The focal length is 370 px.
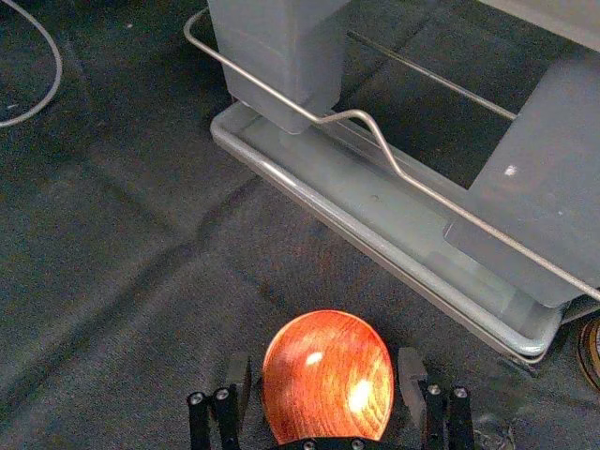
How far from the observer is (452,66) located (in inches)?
12.19

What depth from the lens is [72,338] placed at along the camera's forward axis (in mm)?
206

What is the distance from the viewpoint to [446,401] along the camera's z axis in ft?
0.438

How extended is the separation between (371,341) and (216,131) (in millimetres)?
167

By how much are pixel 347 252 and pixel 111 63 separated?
0.251 metres

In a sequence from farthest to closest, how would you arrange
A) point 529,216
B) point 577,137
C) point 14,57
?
point 14,57 → point 529,216 → point 577,137

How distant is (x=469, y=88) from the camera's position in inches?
11.67

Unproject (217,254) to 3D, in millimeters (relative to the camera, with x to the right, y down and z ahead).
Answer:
(-50, 18, 226)

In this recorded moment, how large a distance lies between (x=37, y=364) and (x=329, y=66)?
224mm

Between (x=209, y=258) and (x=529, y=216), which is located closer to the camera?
(x=529, y=216)

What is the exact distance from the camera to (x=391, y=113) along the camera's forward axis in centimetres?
28.1

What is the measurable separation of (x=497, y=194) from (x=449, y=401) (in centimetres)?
7.8

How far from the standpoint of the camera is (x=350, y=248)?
22.6 cm

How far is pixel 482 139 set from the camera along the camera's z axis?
0.270 metres

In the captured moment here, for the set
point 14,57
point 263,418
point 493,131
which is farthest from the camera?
point 14,57

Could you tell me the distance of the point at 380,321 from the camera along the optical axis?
208mm

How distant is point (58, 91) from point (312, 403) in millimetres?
295

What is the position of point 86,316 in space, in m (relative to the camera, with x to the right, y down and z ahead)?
(-0.122, 0.052, 0.211)

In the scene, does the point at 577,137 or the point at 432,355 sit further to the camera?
the point at 432,355

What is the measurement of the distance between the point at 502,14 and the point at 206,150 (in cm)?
29.7

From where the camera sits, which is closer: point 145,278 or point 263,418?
point 263,418

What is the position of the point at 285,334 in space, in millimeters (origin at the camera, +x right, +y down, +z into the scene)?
(-7, 52, 177)

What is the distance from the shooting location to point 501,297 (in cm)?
19.7
